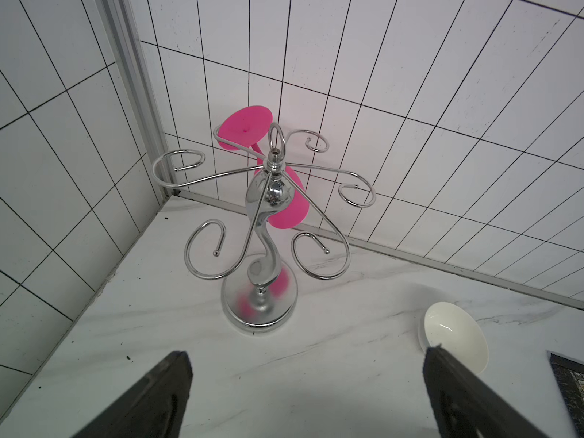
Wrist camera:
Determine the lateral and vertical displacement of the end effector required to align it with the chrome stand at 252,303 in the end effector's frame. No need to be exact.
left by 8 centimeters, down by 24 centimeters
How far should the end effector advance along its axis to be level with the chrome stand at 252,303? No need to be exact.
28 centimeters
